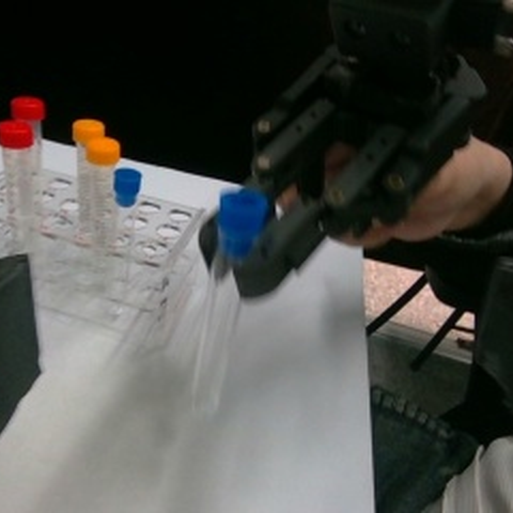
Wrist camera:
If a flash went off at the camera, which object would its light reach last, the orange cap at (86, 127) or the blue cap at (242, 204)?
=> the orange cap
If objects in the photo were listed from top to bottom, which of the blue cap at (242, 204) or the orange cap at (86, 127) would come earlier?
=> the orange cap
If the camera's far clipping plane were pulled steadily inward, which of the orange cap at (86, 127) or the blue cap at (242, 204) would get clipped first?
=> the orange cap
Poking the orange cap at (86, 127) so it moves away from the image's vertical centre line: right or left side?
=> right
